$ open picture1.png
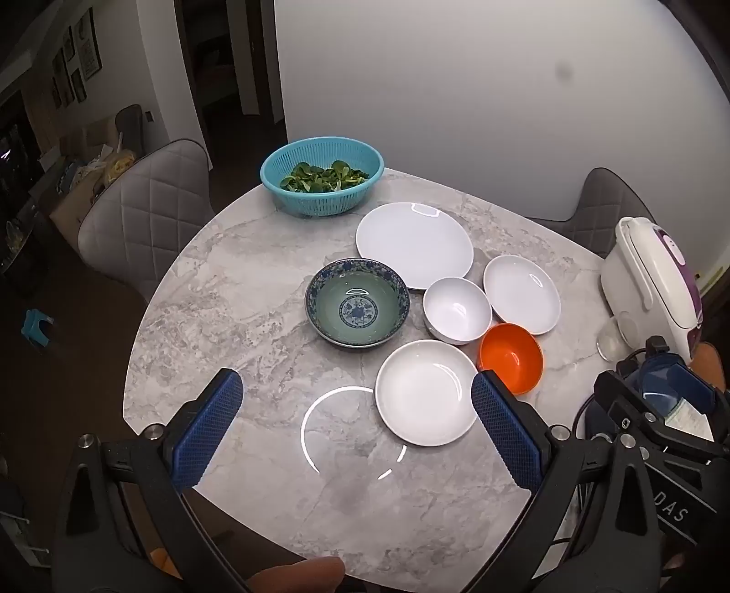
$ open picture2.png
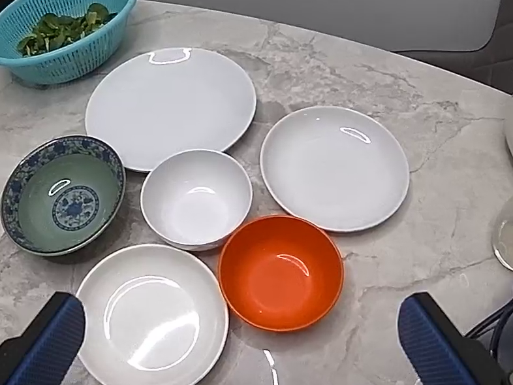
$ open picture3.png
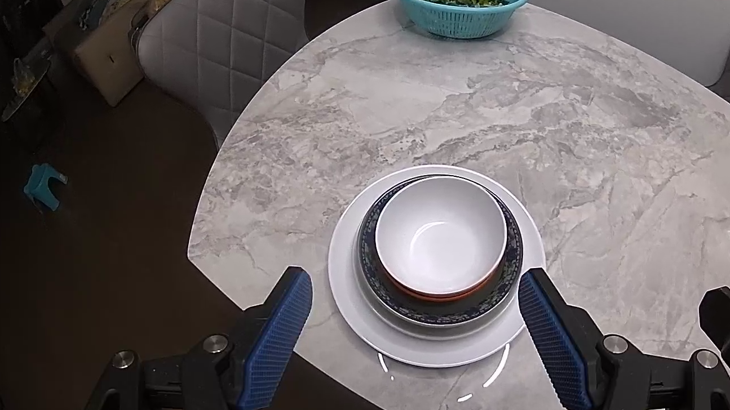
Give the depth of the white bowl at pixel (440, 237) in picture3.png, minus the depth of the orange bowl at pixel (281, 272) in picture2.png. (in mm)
-61 millimetres

